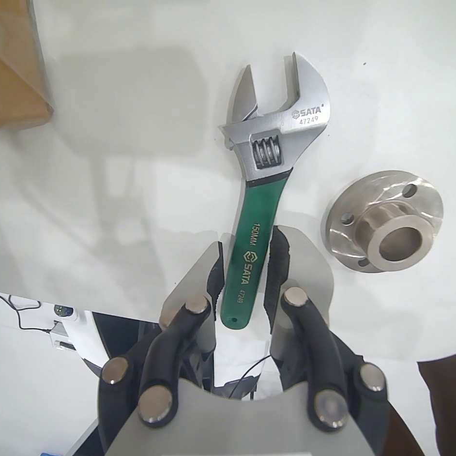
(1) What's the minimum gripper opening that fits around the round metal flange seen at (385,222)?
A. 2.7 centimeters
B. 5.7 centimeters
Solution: B
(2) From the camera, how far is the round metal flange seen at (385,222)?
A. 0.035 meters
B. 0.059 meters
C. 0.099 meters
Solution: C
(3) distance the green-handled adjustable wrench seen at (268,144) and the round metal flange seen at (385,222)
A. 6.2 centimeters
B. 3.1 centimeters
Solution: A
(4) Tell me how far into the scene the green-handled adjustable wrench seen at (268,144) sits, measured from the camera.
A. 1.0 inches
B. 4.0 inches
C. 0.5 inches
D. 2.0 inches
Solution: B
